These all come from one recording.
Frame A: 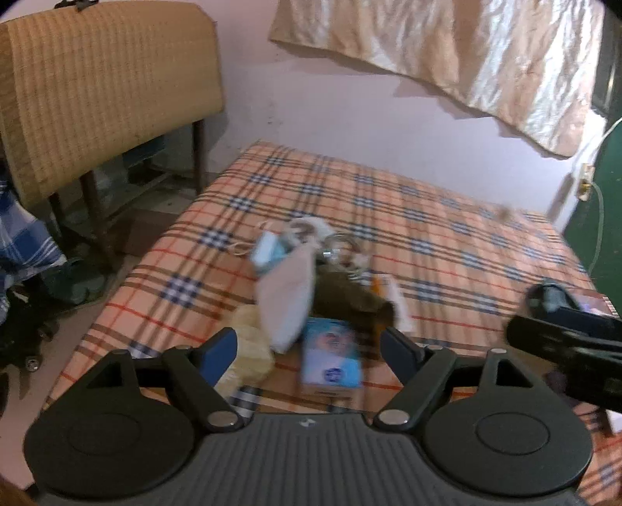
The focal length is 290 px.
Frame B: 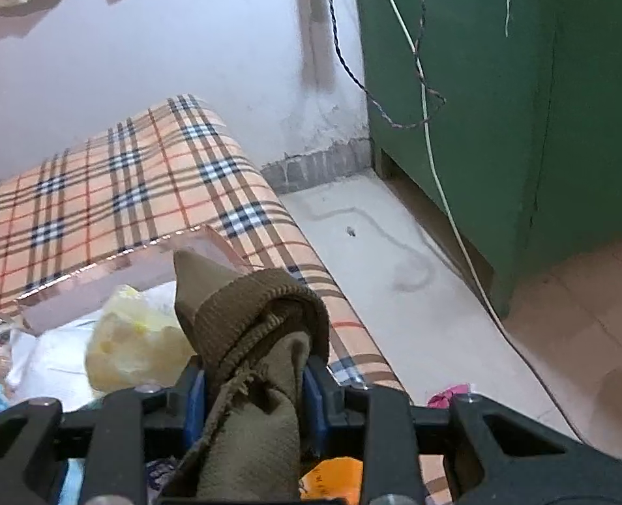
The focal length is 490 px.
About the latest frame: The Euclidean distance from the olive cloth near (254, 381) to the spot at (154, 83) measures 101.5 centimeters.
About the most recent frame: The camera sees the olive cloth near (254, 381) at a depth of 12.3 centimeters.
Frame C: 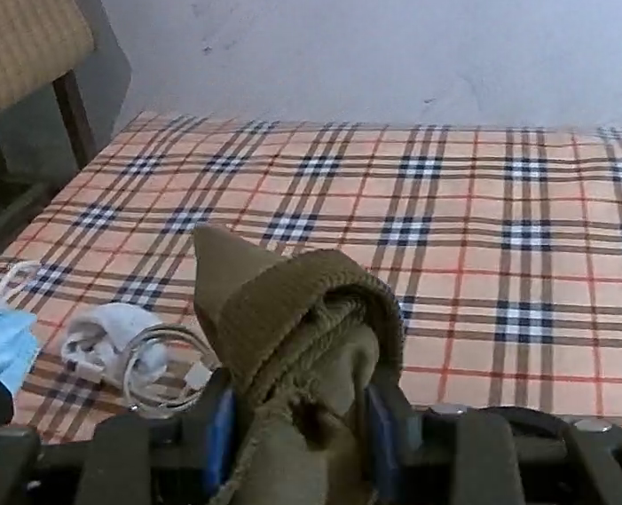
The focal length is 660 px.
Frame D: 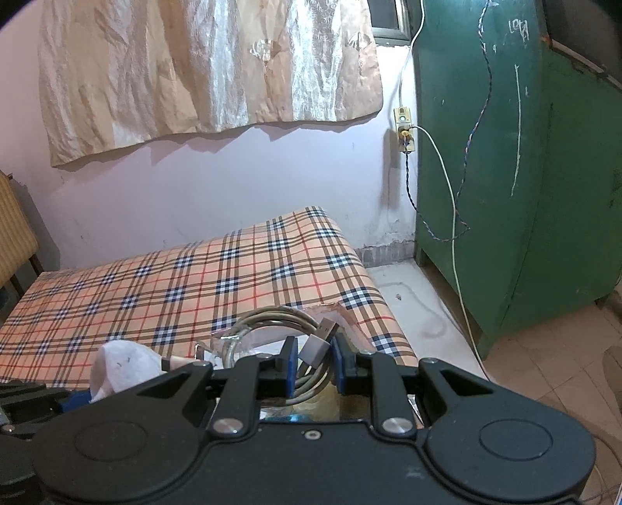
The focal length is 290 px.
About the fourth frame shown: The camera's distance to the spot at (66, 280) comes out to 54.2 centimeters.
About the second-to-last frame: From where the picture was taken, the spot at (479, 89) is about 108.8 centimeters away.
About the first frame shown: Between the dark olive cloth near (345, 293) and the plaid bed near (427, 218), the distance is 32.2 centimeters.
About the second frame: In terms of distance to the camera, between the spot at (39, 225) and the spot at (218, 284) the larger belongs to the spot at (39, 225).
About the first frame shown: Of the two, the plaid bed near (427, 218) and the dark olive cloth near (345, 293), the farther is the plaid bed.
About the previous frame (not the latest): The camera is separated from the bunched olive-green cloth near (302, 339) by 12.7 centimeters.
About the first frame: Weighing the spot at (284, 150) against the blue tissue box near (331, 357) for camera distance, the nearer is the blue tissue box near (331, 357).
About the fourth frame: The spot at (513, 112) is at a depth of 44.8 centimeters.
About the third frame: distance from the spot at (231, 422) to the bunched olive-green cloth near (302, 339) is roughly 2.3 centimeters
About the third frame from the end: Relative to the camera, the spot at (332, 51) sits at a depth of 109.9 centimeters.
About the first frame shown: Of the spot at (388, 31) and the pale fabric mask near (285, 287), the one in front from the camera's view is the pale fabric mask near (285, 287).
